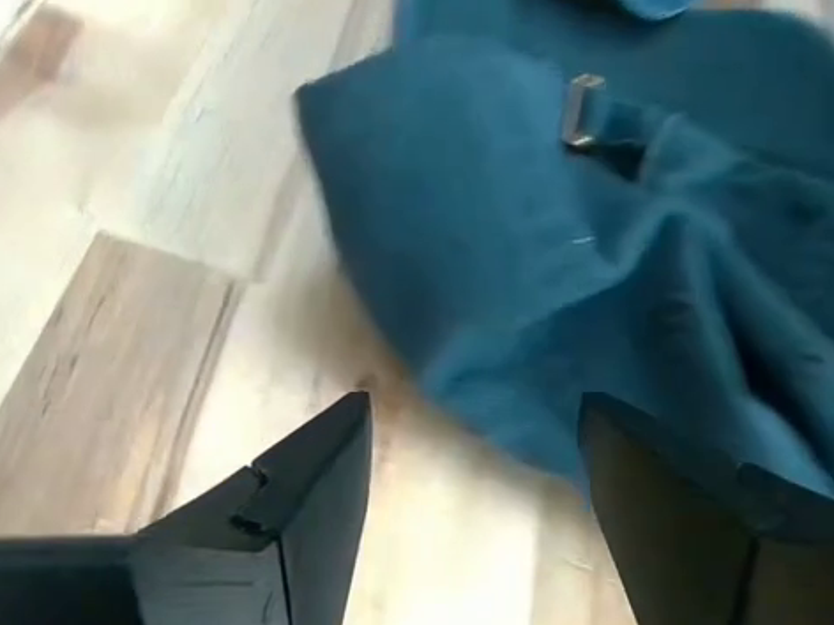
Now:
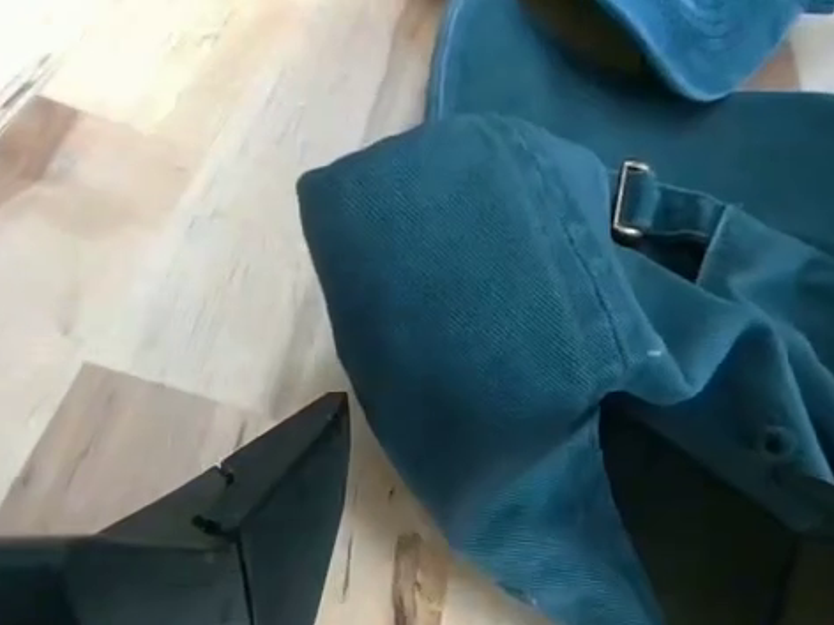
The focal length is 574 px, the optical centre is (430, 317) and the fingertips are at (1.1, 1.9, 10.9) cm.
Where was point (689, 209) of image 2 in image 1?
[634, 121]
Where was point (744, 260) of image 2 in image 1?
[678, 163]
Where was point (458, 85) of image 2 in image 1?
[427, 5]
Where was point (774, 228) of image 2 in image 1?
[707, 135]
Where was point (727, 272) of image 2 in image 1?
[661, 173]
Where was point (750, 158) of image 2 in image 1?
[696, 72]
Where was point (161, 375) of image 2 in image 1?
[164, 242]
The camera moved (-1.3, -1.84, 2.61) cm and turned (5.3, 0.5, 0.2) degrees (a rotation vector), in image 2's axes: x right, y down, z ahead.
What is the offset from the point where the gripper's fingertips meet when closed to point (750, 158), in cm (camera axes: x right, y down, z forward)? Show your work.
Same point in image 1: (696, 72)
Lens distortion: small
Corrected for the turn = (696, 72) rotated by (-5.3, -0.5, -0.2) degrees = (680, 132)
Disparity in x = 680 - 750 = -70 px
Pixels from centre = 680 - 430 = 250 px
Depth = (focal length * move right - pixels from centre * move ahead) / disparity = (574 * (-1.3) - 250 * 2.61) / (-70) = (-746.2 - 652.5) / (-70) = -1398.7 / (-70) = 20.0 cm
Right of the camera = (x - centre x) * depth / focal length = (750 - 430) * 20.0 / 574 = 11.1 cm
Down from the camera = (y - centre y) * depth / focal length = (158 - 317) * 20.0 / 574 = -5.5 cm
Offset = (right, down, depth) - fingertips = (11.1, -5.5, 20.0) - (1.1, 1.9, 10.9) = (10.0, -7.4, 9.1) cm
Between the fingers? no
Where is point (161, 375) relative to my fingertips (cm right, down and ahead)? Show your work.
Same point in image 1: (164, 242)
Lens distortion: small
Corrected for the turn = (164, 242) rotated by (-5.3, -0.5, -0.2) degrees = (160, 296)
Disparity in y = 296 - 375 = -79 px
Pixels from centre = 296 - 317 = -21 px
Depth = (focal length * move down - pixels from centre * move ahead) / disparity = (574 * (-1.84) - (-21) * 2.61) / (-79) = (-1056.16 - (-54.81)) / (-79) = -1001.35 / (-79) = 12.7 cm
Right of the camera = (x - centre x) * depth / focal length = (161 - 430) * 12.7 / 574 = -6.0 cm
Down from the camera = (y - centre y) * depth / focal length = (375 - 317) * 12.7 / 574 = 1.3 cm
Offset = (right, down, depth) - fingertips = (-6.0, 1.3, 12.7) - (1.1, 1.9, 10.9) = (-7.1, -0.6, 1.8) cm
Between the fingers? no
